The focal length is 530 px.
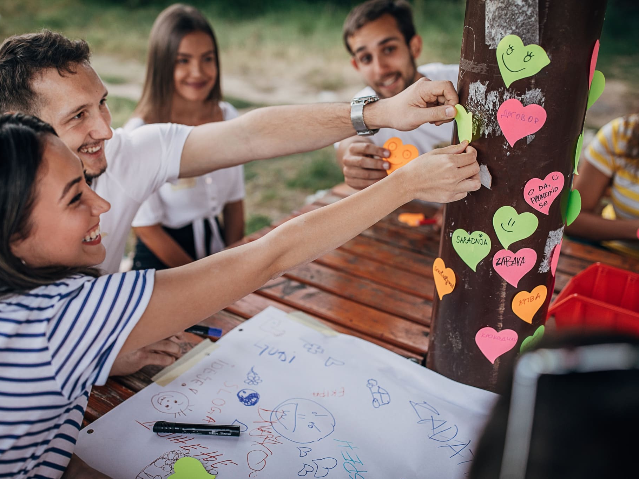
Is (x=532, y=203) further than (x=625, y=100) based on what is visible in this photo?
No

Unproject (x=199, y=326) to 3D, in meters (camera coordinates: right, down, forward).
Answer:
(-0.29, 0.21, 1.28)

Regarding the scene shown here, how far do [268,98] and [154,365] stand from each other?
5.13 meters

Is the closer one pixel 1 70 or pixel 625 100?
pixel 1 70

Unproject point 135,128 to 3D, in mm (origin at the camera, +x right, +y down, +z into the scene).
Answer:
(-736, -444, 2087)

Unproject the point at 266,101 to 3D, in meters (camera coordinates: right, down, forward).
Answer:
(-0.59, -1.53, 5.83)

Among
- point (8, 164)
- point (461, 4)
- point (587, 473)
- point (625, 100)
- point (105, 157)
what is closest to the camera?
point (587, 473)

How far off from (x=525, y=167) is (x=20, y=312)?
0.85m

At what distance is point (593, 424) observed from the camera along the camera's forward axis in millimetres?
458

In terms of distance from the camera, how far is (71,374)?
0.82m

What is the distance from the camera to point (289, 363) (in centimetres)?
118

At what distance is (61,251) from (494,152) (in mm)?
766

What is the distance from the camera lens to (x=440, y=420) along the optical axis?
103 cm

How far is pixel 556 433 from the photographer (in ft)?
1.56

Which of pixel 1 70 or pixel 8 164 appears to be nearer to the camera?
pixel 8 164

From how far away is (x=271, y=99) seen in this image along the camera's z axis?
233 inches

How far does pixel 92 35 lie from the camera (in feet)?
25.2

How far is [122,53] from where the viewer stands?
23.6 ft

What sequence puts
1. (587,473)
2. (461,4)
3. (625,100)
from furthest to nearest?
(461,4) > (625,100) > (587,473)

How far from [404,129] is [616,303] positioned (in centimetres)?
75

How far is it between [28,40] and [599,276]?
1.55 meters

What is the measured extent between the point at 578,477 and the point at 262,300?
1066 mm

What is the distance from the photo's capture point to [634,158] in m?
1.98
